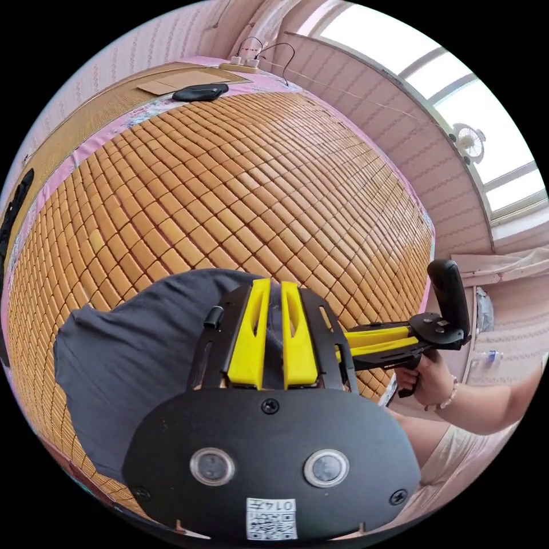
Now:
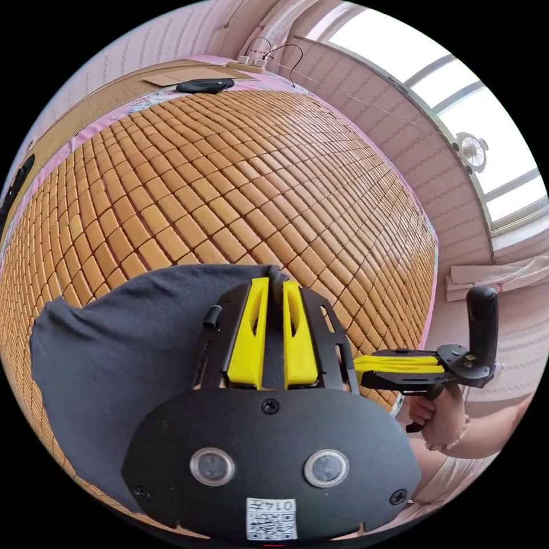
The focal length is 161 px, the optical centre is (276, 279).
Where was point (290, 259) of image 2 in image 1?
[288, 259]
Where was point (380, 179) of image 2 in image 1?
[374, 175]
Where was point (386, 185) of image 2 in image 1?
[380, 180]
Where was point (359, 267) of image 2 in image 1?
[350, 262]
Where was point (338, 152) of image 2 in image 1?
[332, 153]
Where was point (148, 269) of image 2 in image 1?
[170, 274]
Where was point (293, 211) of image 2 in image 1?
[289, 216]
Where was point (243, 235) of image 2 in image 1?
[248, 240]
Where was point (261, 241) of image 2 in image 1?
[263, 245]
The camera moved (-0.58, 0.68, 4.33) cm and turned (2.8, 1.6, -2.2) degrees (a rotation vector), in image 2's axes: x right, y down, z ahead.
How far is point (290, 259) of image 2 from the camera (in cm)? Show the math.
Match in image 1: (288, 259)
Lens distortion: small
Corrected for the turn = (288, 259) rotated by (-2.8, -1.6, 2.2) degrees = (284, 267)
Disparity in y = 267 − 259 = 8 px, too small to triangulate
Depth by eye ≈ 20.8 cm
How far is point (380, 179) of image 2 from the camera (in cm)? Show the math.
Match in image 1: (374, 175)
Lens distortion: too large to triangulate
Depth by eye ≈ 38.6 cm
